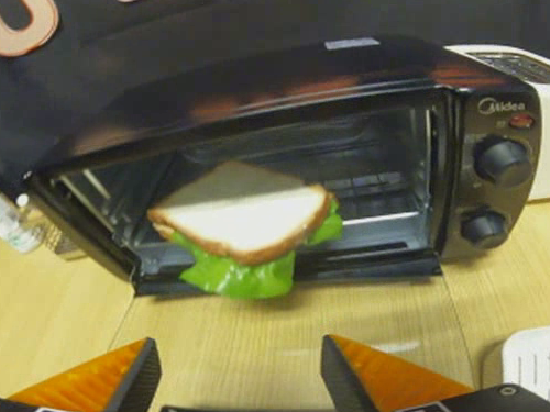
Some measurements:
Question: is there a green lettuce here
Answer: Yes

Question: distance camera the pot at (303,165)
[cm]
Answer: No pot in view

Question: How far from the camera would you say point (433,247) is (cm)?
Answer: 26.1

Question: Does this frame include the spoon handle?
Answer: No

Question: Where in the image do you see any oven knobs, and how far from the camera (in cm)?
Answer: (499,160), 17.7 cm

